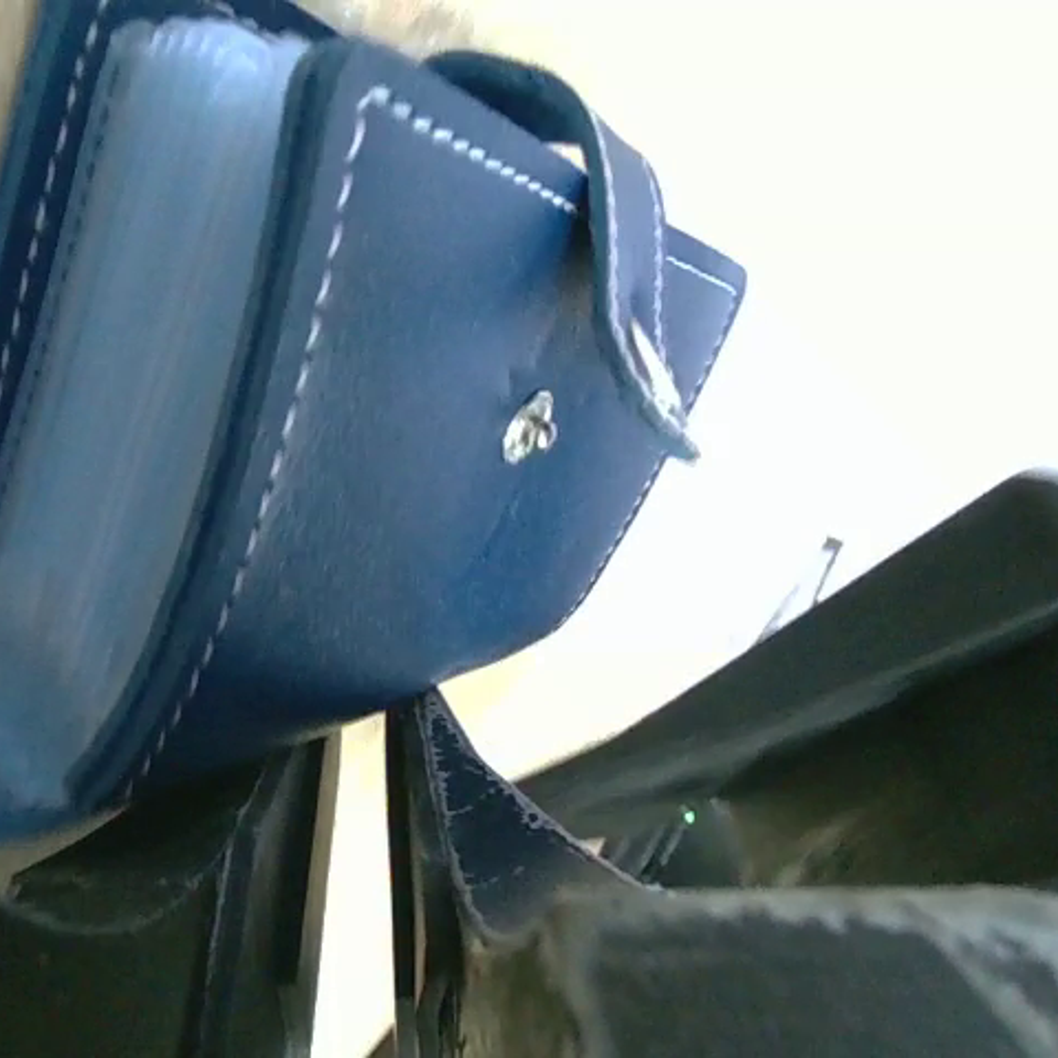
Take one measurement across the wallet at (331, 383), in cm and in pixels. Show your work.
Physical size ≈ 6.4 cm
Endpoints: (238, 760), (412, 63)
Size in pixels = sqrt((412 - 238)^2 + (760 - 63)^2) = 718 px
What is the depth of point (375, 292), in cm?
7.4
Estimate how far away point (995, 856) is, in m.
0.141
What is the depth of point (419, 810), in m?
0.089
